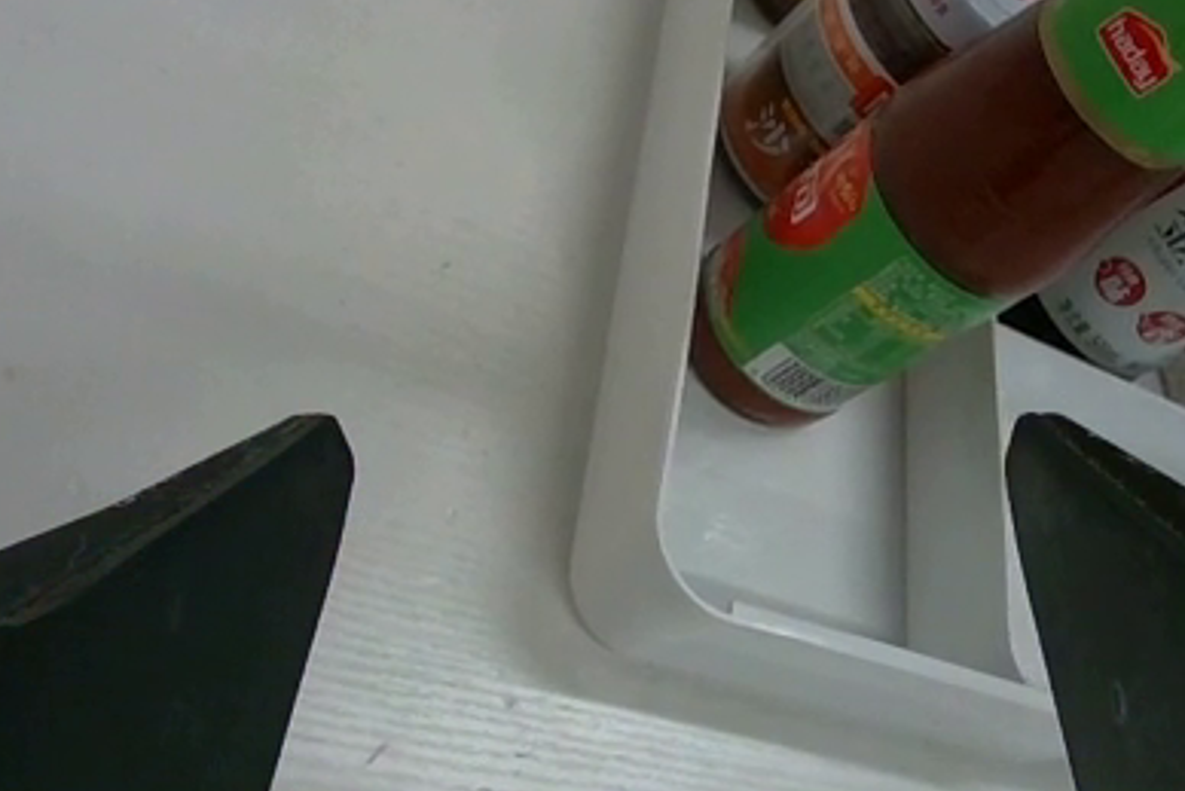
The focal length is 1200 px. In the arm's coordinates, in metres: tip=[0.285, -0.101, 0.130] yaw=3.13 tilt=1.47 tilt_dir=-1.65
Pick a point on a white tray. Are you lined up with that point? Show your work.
White tray: pixel (826, 569)
Going straight down, the gripper lands at: (362, 668)
Error right in the picture ≈ 0.114 m
Error up in the picture ≈ 0.041 m
Picture right, in the arm's axes = (cos(yaw), sin(yaw)) = (cos(3.13), sin(3.13)) = (-1.000, 0.012)
Picture up, in the arm's axes = (-sin(yaw), cos(yaw)) = (-0.012, -1.000)
Move = error right × picture right + error up × picture up = 0.114 × (-1.000, 0.012) + 0.041 × (-0.012, -1.000) = (-0.114, -0.040) m
Target = tip + move = (0.285, -0.101) + (-0.114, -0.040) = (0.171, -0.141) m
Length of the move = √((-0.114)² + (-0.040)²) = 0.121 m
Lined up (within 0.02 m)? 0.121 ≥ 0.02, so no
